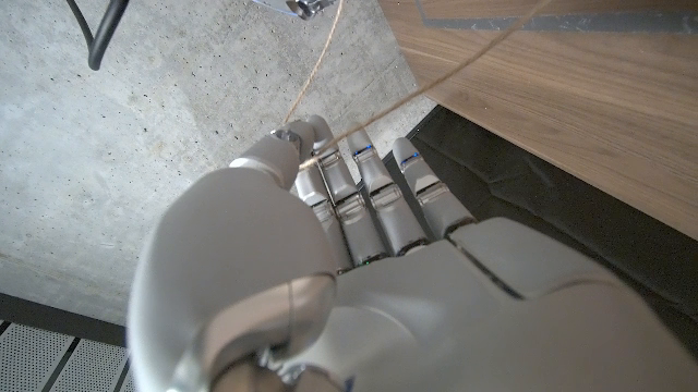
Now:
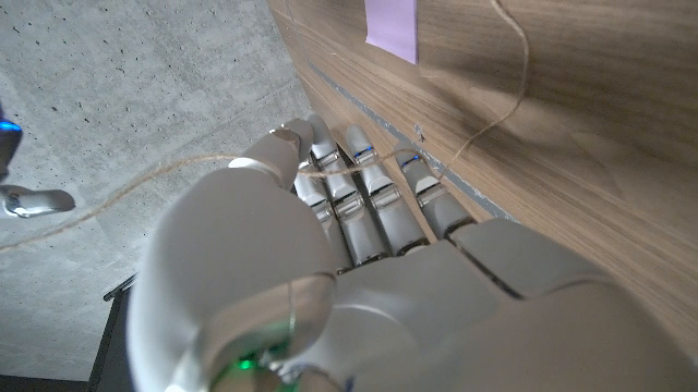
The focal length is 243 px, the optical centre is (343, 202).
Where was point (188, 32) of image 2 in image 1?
[302, 38]
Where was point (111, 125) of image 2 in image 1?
[252, 139]
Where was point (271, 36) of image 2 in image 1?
[373, 18]
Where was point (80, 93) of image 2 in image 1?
[231, 115]
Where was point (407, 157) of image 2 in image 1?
moved
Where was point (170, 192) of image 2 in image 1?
hidden
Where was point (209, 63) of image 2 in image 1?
[321, 63]
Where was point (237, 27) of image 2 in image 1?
[342, 19]
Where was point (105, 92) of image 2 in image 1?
[246, 110]
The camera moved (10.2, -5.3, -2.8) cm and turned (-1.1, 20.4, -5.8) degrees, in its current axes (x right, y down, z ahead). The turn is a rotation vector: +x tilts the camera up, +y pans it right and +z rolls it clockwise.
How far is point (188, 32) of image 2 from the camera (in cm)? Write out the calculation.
In image 1: (302, 38)
Lens distortion: small, but non-square pixels can throw off triangulation
Depth ≈ 62.8 cm
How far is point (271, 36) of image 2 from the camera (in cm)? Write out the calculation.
In image 1: (373, 18)
Lens distortion: small, but non-square pixels can throw off triangulation
Depth ≈ 71.4 cm
